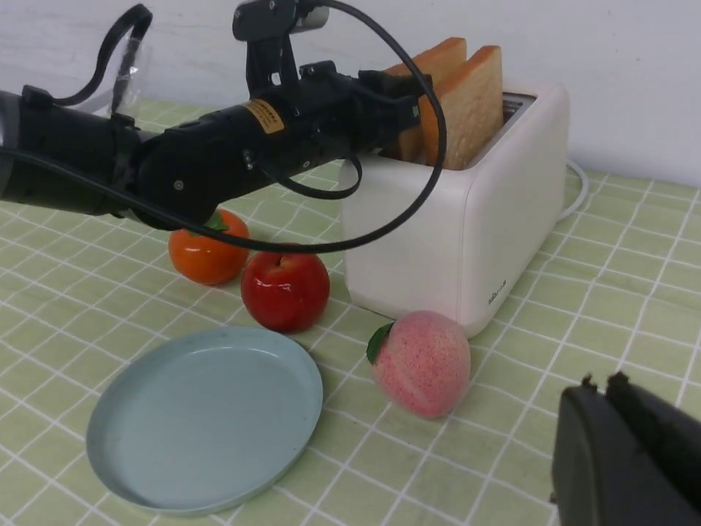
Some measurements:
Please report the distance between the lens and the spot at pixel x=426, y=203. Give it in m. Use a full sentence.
The spot at pixel x=426, y=203 appears at a camera distance of 0.496 m.
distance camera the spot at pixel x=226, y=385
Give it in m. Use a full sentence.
From where the picture was taken, the spot at pixel x=226, y=385 is about 0.564 m away.
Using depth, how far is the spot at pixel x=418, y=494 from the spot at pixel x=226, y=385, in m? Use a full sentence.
A string stretched from the spot at pixel x=418, y=494 to the spot at pixel x=226, y=385 would measure 0.191 m.
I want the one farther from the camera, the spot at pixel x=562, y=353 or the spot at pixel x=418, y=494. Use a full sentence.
Between the spot at pixel x=418, y=494 and the spot at pixel x=562, y=353, the one that lies farther from the camera is the spot at pixel x=562, y=353.
